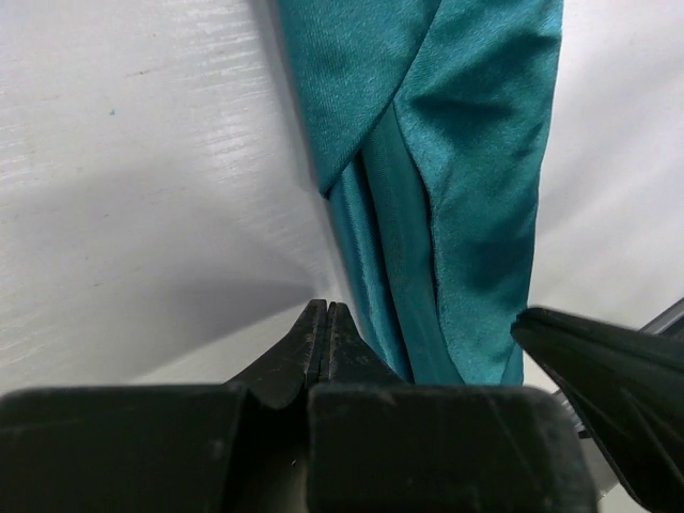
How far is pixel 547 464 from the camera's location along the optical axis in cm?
3.0

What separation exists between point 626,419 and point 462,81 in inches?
4.77

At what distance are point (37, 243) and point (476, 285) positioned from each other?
0.155 m

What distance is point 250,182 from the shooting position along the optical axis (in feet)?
0.395

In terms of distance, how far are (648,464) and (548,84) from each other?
130 millimetres

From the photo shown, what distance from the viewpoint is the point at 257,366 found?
0.288ft

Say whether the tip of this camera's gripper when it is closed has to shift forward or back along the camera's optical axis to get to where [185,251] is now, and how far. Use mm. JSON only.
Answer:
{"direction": "back", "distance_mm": 29}

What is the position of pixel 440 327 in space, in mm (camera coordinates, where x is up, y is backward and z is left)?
(-28, -183, -42)

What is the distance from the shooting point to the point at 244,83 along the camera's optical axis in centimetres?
10.6

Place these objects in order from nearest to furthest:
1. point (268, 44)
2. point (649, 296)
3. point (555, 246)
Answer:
1. point (268, 44)
2. point (555, 246)
3. point (649, 296)

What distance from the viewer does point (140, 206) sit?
108mm

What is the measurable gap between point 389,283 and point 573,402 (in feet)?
0.260

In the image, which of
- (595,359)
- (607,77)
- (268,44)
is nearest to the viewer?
(268,44)

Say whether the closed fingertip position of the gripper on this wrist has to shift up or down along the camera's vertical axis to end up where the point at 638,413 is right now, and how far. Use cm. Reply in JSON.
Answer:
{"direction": "down", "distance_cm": 3.1}

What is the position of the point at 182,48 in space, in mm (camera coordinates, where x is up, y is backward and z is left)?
(49, -95, 37)

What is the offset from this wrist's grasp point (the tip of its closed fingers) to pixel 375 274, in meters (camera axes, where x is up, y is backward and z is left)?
(0.012, -0.004, -0.017)

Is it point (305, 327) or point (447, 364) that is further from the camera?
point (447, 364)

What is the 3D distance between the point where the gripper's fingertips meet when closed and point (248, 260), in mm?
34

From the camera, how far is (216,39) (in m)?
0.098

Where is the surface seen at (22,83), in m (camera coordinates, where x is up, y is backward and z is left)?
(0.036, -0.084, 0.065)

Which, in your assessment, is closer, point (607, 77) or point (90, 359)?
point (90, 359)

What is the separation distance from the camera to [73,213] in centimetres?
10.0

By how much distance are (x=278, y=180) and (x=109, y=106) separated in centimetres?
4.7

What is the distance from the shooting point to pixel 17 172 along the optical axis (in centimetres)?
9.1

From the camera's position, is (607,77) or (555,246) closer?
(607,77)

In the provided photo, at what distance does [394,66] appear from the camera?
4.24 inches

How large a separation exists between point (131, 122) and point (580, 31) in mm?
165
